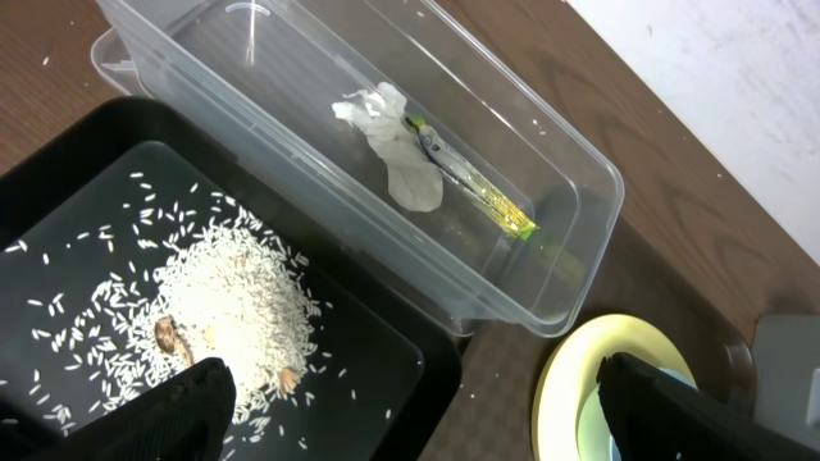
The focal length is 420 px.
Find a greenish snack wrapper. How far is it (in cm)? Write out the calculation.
Position in the image: (474, 192)
Opposite edges: (406, 121), (530, 236)
Span in pixels = √((530 - 406)² + (236 - 121)²) = 169 px
Real span ≈ 12.9 cm
Distance = focal length × real span / span in pixels = 420 × 12.9 / 169 = 32.1 cm
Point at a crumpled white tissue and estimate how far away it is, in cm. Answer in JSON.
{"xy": [410, 173], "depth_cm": 30.0}
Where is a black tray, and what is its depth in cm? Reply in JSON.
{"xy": [77, 210], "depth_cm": 24.8}
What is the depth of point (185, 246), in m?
0.265
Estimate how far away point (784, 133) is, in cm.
45.3
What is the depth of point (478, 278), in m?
0.229
